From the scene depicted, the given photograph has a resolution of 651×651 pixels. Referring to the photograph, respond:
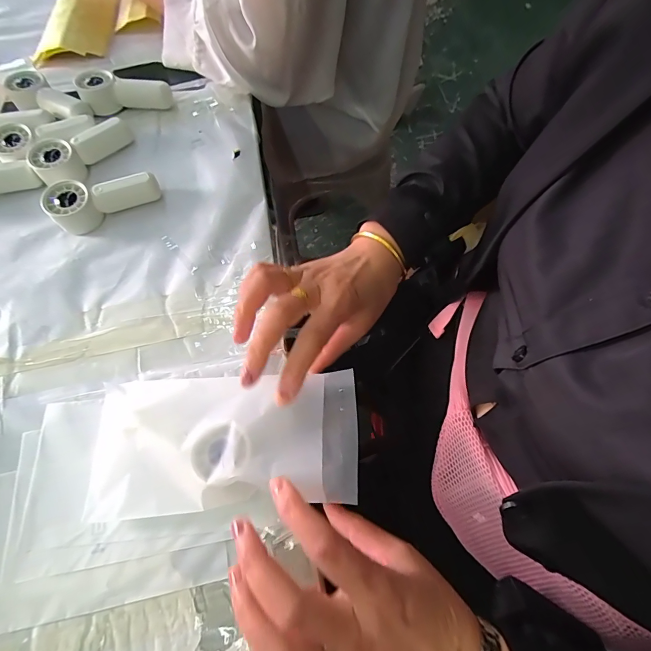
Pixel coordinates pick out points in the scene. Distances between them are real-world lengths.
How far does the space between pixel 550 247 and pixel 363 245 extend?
0.163 meters

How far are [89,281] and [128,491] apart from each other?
0.216 meters

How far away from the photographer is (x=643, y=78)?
16.6 centimetres

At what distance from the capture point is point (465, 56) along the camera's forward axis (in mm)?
1559

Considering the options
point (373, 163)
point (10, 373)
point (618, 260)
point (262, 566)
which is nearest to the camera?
point (618, 260)

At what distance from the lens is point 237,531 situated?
8.46 inches

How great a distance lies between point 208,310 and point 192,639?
0.835ft

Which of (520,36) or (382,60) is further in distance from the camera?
(520,36)

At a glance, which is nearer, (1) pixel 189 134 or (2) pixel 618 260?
(2) pixel 618 260

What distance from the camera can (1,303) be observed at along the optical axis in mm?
364

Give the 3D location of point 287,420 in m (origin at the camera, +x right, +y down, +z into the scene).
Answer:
(-0.029, 0.073, 0.283)

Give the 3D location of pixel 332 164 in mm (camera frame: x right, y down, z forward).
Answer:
(15, -339, 779)

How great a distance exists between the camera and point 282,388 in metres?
0.257

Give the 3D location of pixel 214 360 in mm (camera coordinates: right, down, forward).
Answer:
(-102, 32, 338)

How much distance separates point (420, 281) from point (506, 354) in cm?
15.0

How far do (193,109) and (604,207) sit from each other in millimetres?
474

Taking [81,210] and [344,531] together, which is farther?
[81,210]

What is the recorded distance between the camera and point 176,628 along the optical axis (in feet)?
0.849

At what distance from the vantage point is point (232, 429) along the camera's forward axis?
27.8cm

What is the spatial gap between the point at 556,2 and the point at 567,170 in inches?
79.16

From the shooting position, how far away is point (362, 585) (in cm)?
20.2

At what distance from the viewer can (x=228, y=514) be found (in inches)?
11.20

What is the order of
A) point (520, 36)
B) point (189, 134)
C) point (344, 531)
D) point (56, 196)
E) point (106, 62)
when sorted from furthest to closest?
1. point (520, 36)
2. point (106, 62)
3. point (189, 134)
4. point (56, 196)
5. point (344, 531)
